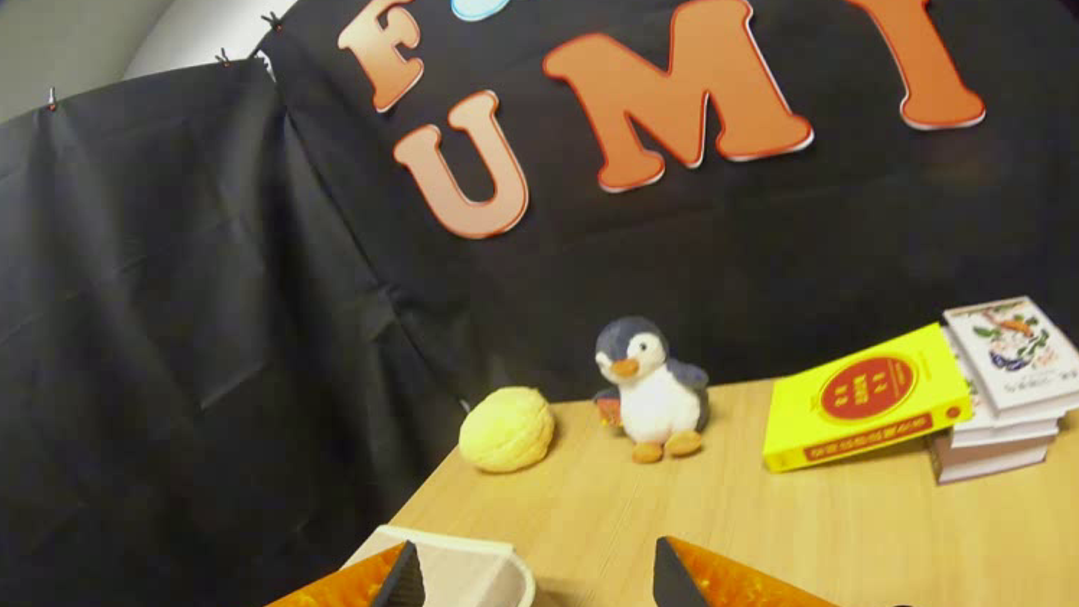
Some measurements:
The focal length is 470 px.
What's the actual width across the yellow bun-shaped toy at (507,431)?
A) 0.081 metres
B) 0.157 metres
C) 0.302 metres
B) 0.157 metres
Estimate the distance between the camera and the yellow bun-shaped toy at (507,431).
A) 0.425 metres
B) 0.769 metres
B) 0.769 metres
Distance of the plush penguin at (661,388) from the lens?
A) 1.169 metres
B) 0.675 metres
B) 0.675 metres
